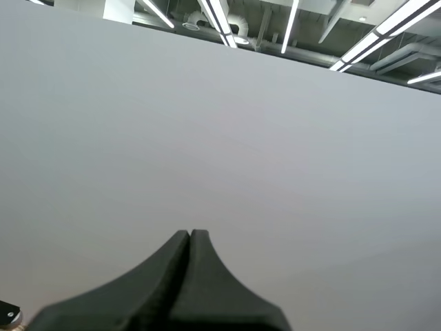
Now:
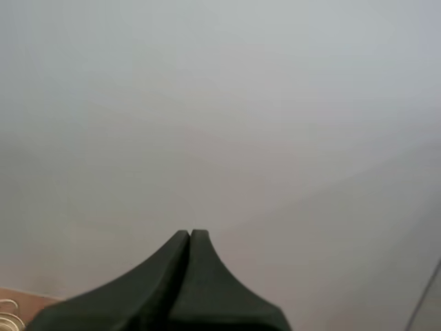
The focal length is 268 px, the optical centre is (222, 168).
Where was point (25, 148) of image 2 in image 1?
[64, 185]
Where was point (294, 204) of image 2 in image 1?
[305, 275]
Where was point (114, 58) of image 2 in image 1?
[158, 120]
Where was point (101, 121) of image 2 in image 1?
[136, 172]
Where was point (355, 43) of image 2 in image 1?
[373, 134]
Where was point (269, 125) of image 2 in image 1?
[287, 197]
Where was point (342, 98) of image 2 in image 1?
[358, 182]
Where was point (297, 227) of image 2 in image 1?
[305, 298]
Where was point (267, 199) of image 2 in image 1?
[279, 266]
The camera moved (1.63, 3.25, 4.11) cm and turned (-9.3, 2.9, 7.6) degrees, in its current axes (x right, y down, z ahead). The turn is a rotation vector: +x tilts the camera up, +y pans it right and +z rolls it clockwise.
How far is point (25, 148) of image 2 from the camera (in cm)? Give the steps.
Same point in image 1: (64, 185)
Lens distortion: small
Corrected for the turn = (64, 185) rotated by (9.3, -2.9, -7.6) degrees = (47, 164)
Shift in x = 47 - 25 = 22 px
Pixels from centre = 47 - 222 = -175 px
Depth = (focal length × move right - pixels from centre × move ahead) / shift = (268 × 1.63 - (-175) × 4.11) / 22 = (436.84 - (-719.25)) / 22 = 1156.09 / 22 = 52.5 cm
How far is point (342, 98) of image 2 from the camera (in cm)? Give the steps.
Same point in image 1: (358, 182)
Lens distortion: small
Corrected for the turn = (358, 182) rotated by (9.3, -2.9, -7.6) degrees = (340, 122)
Shift in y = 122 - 98 = 24 px
Pixels from centre = 122 - 168 = -46 px
Depth = (focal length × move down - pixels from centre × move ahead) / shift = (268 × 3.25 - (-46) × 4.11) / 24 = (871 - (-189.06)) / 24 = 1060.06 / 24 = 44.2 cm
